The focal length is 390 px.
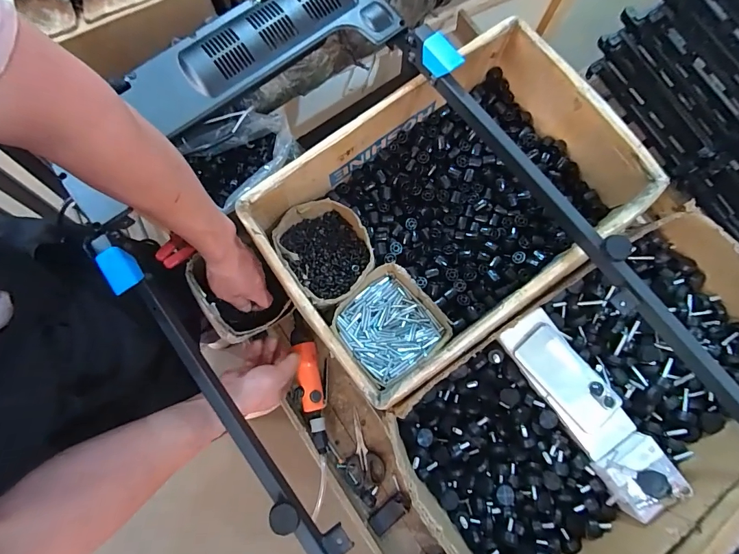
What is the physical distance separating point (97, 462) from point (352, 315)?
367 mm

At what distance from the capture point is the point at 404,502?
66.0cm

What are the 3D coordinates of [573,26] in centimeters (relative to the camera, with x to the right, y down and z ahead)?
(82.1, -100.9, 157.0)

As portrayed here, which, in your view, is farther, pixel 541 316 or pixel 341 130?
pixel 541 316

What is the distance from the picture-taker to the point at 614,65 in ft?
4.358

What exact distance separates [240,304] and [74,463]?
11.09 inches

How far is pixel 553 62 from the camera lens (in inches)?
22.90

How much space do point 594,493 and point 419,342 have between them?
33.3 centimetres

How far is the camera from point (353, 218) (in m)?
0.656

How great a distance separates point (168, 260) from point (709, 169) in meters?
1.483

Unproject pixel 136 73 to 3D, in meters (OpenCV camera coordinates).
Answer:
(-0.309, -0.270, 0.517)

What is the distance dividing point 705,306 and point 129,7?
97.9 cm

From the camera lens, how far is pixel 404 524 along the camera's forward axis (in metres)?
0.665

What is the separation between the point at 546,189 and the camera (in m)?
0.502

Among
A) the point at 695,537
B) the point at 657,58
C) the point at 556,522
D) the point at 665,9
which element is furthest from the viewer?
the point at 657,58

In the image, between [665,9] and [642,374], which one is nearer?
[642,374]

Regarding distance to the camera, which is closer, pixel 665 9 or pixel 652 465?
pixel 652 465

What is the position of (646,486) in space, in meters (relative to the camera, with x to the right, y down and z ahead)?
(0.376, 0.284, 0.528)

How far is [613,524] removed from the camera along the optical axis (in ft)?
1.863

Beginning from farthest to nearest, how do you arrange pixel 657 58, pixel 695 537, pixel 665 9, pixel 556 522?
pixel 657 58
pixel 665 9
pixel 556 522
pixel 695 537

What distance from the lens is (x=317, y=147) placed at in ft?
1.809

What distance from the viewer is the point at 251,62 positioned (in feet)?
1.719

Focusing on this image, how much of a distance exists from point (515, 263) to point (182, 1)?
62.9cm
